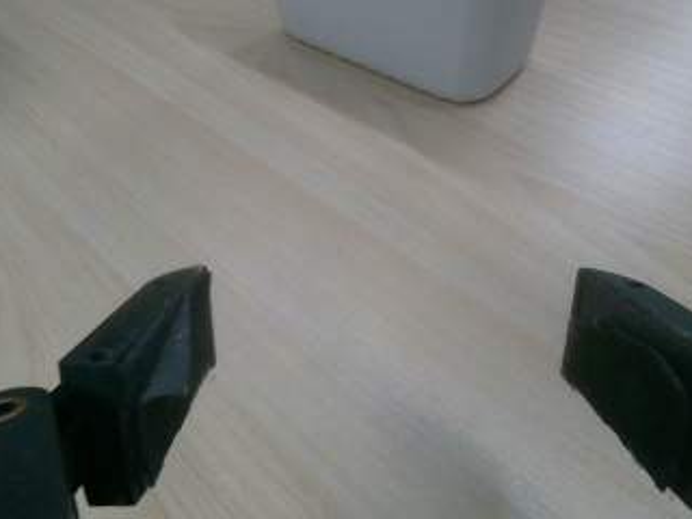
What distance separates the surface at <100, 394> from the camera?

Estimated at 64 mm.

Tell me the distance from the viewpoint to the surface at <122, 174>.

The surface at <122, 174> sits about 224 mm away.

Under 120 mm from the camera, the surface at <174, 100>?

No.

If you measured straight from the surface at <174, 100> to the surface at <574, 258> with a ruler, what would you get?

About 213 mm.

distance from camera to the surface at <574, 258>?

181 mm from the camera.

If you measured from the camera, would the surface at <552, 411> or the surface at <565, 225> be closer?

The surface at <552, 411> is the nearer one.

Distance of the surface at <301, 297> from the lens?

179 mm or so.

